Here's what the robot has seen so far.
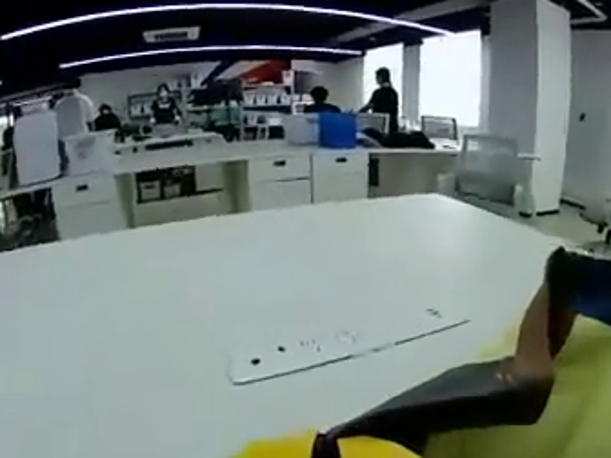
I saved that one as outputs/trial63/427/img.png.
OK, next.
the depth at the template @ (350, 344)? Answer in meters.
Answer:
0.40
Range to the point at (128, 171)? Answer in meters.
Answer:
1.94
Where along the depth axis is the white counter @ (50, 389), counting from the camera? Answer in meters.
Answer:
0.31
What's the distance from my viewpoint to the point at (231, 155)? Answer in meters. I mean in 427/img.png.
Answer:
2.28
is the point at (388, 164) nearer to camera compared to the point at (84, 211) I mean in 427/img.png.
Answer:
no
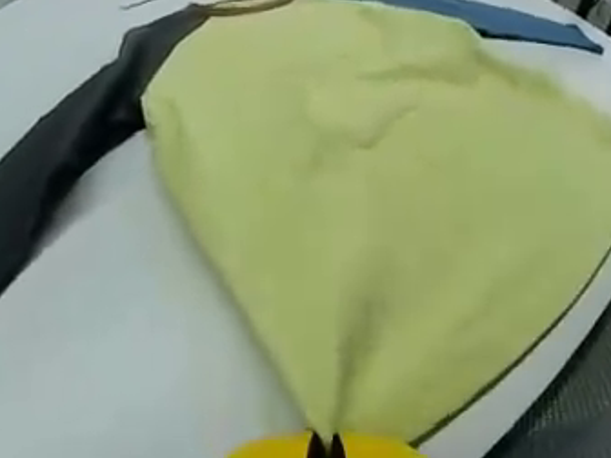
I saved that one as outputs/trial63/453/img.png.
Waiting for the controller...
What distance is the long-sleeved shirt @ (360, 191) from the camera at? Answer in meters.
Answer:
0.19
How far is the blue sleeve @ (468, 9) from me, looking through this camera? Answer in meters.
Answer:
0.41
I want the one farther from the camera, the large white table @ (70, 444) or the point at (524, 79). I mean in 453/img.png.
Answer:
point at (524, 79)
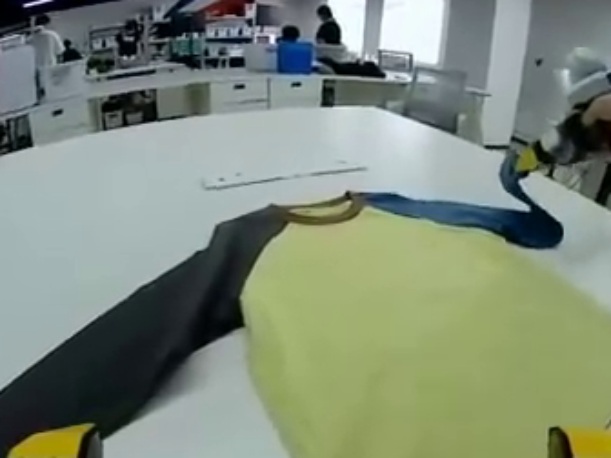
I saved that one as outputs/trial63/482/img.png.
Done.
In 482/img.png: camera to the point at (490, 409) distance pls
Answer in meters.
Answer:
0.23
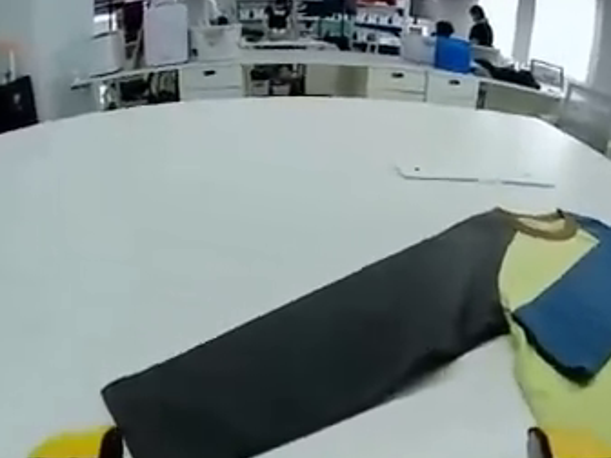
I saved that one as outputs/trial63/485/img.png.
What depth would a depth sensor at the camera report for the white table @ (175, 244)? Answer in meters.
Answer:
0.38
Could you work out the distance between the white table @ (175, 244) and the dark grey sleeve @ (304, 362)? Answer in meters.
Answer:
0.20
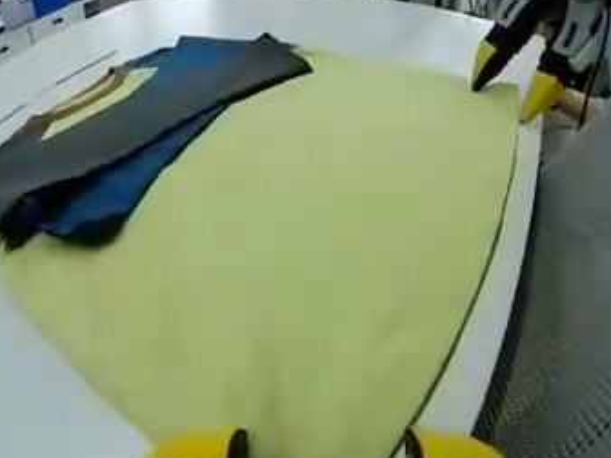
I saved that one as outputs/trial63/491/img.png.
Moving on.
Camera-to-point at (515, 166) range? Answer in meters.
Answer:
0.23
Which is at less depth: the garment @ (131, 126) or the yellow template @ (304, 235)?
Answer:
yellow template
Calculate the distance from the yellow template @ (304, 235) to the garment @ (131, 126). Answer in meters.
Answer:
0.19
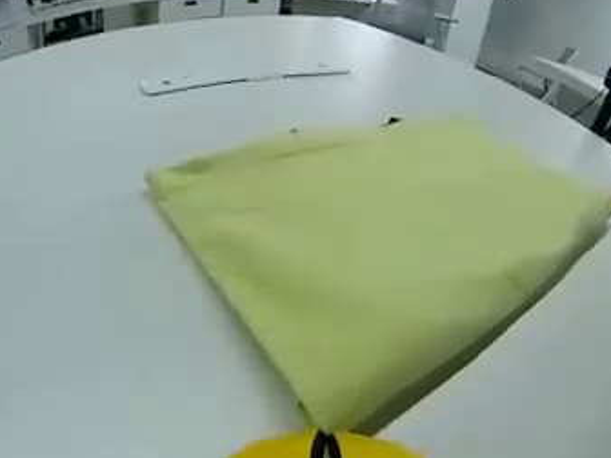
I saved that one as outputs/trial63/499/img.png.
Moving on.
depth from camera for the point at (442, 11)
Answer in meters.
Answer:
3.74
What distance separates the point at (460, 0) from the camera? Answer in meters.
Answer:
3.56
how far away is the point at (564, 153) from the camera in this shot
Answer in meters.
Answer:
0.43
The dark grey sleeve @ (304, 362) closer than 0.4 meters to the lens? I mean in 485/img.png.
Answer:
yes
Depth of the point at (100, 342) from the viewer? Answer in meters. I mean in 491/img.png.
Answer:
0.15
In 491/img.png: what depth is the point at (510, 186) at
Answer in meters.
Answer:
0.21
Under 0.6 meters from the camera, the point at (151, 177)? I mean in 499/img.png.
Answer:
yes
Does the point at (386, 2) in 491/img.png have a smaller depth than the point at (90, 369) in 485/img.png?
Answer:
no
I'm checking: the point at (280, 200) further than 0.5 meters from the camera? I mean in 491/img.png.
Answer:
no
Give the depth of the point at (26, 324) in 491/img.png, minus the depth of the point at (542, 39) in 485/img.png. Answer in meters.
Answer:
-4.71
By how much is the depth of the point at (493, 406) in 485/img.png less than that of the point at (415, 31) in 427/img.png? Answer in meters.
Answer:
5.46
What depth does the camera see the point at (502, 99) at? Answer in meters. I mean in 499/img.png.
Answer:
0.60
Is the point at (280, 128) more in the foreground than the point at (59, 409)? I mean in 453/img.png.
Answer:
no
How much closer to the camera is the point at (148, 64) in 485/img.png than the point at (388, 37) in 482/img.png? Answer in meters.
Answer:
3.84
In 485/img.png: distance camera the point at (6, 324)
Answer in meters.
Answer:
0.26
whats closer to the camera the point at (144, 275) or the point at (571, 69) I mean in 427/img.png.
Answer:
point at (144, 275)
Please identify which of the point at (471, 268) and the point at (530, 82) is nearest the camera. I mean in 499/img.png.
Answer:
point at (471, 268)
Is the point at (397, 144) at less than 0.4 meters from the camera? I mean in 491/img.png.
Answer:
yes
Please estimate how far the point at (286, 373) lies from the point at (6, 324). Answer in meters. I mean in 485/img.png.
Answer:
0.26
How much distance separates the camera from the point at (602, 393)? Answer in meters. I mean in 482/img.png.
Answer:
0.23
